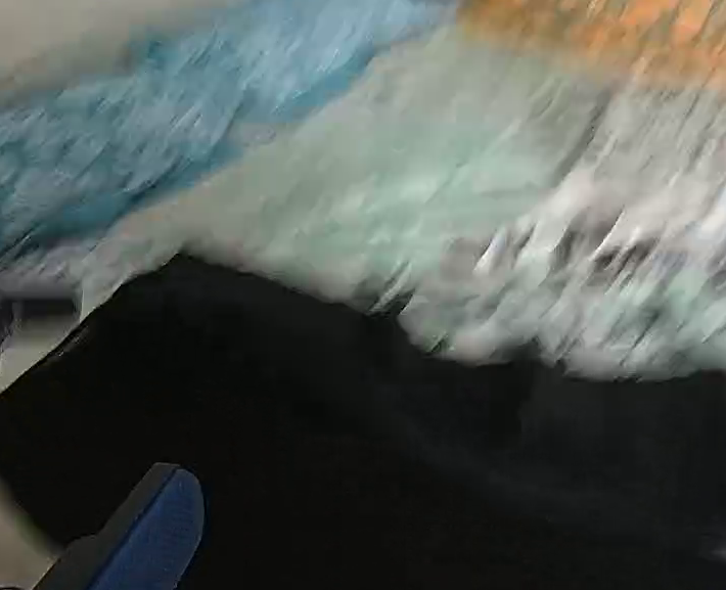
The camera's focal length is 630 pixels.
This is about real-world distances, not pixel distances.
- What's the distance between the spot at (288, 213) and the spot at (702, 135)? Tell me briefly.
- That's roughly 60cm.
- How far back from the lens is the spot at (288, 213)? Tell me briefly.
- The camera is 78cm from the spot at (288, 213).
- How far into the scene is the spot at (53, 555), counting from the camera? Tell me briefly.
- Maybe 40cm.
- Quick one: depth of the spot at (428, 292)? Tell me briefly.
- About 62cm.
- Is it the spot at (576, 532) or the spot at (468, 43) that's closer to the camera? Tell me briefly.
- It looks like the spot at (576, 532) is nearer.
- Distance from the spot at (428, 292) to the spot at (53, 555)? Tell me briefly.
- Roughly 42cm.
